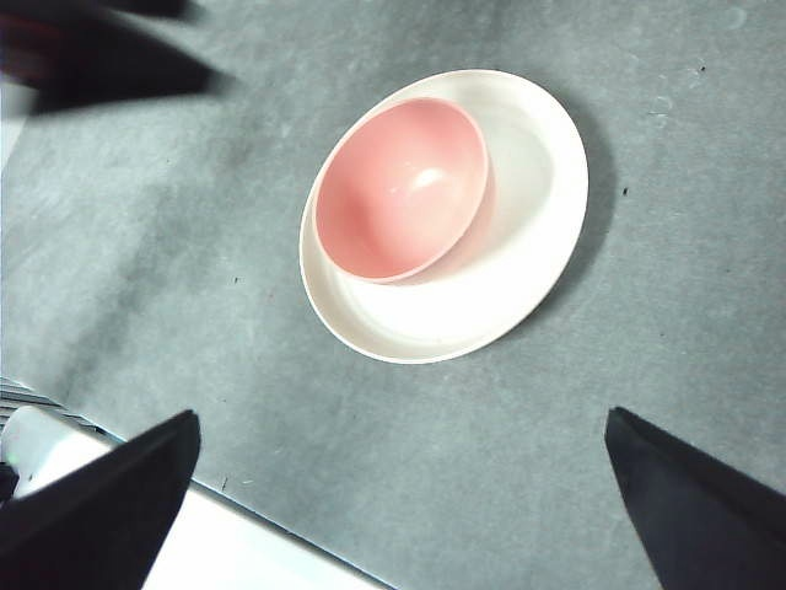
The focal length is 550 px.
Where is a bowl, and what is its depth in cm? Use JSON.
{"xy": [402, 187], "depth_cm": 39.2}
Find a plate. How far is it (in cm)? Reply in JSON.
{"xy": [455, 307], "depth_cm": 34.5}
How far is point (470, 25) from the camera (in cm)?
41.6
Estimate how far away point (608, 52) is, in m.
0.354
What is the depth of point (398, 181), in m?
0.391
